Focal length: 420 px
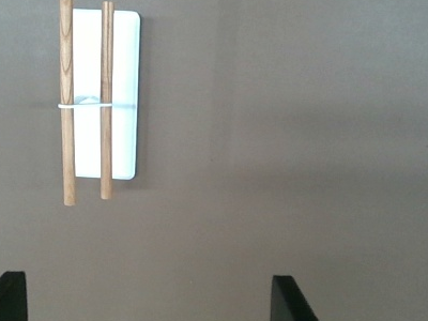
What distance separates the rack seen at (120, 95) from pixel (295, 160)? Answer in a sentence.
Between the rack seen at (120, 95) and pixel (295, 160), the distance is 273 mm.

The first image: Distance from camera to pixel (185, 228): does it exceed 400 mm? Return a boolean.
True

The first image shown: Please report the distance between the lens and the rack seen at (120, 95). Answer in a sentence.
The rack seen at (120, 95) lies at roughly 578 mm from the camera.

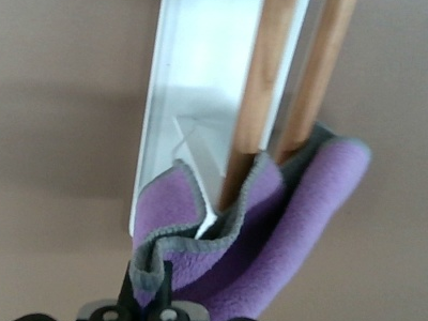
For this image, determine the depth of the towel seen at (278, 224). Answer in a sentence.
The z-distance from the camera to the towel seen at (278, 224) is 217 mm.

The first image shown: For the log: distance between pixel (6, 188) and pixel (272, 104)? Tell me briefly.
The 3D distance between pixel (6, 188) and pixel (272, 104) comes to 418 mm.

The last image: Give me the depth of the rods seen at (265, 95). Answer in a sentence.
The distance from the camera to the rods seen at (265, 95) is 200 mm.

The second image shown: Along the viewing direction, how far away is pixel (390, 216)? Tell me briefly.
The camera is separated from pixel (390, 216) by 443 mm.

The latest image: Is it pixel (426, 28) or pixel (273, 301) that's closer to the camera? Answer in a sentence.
Weighing pixel (426, 28) against pixel (273, 301) for camera distance, the nearer is pixel (426, 28).

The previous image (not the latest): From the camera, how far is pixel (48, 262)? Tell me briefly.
Pixel (48, 262) is at a depth of 640 mm.

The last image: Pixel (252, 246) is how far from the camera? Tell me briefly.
The range from the camera to pixel (252, 246) is 206 mm.

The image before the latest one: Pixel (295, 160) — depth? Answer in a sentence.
Relative to the camera, pixel (295, 160) sits at a depth of 624 mm.

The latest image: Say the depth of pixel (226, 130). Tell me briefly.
From the lens, pixel (226, 130) is about 349 mm away.

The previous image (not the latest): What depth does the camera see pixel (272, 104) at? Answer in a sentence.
As far as I can tell, pixel (272, 104) is 603 mm from the camera.

